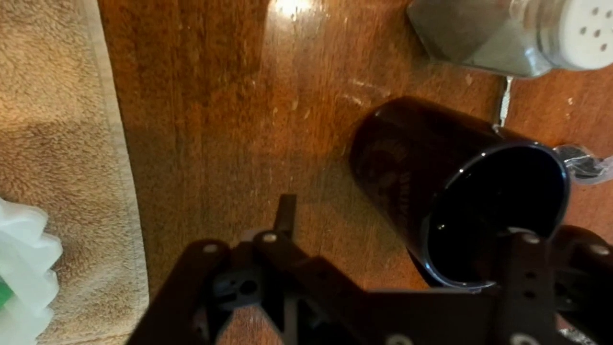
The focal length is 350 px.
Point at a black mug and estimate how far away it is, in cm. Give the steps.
Pixel: (462, 174)
Opposite edges: (395, 228), (514, 132)
Span in the image = sqrt((514 - 395)^2 + (228 - 132)^2) = 153 px
Actual span ≈ 7.4 cm
Depth = focal length * actual span / span in the image = 350 * 7.4 / 153 = 16.9 cm
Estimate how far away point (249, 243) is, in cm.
12.2
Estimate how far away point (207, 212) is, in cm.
23.3
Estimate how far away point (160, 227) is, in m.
0.23
